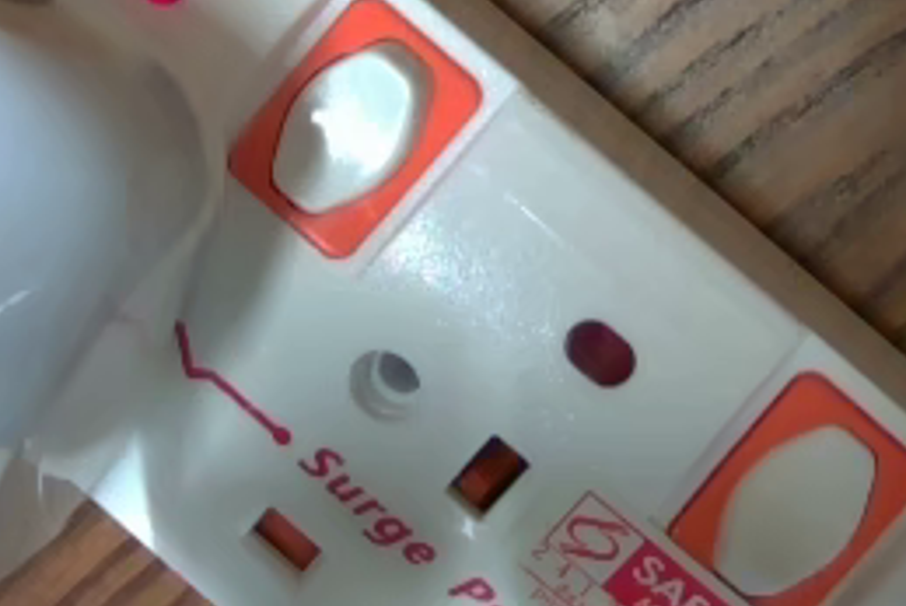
Question: Should the orange-framed switch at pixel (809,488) be moved right or left so that it lands in the horizontal middle of the photo?
A: left
B: right
Answer: A

Question: Is the orange-framed switch wider than 1 centimeter in width?
A: Yes
B: No
Answer: A

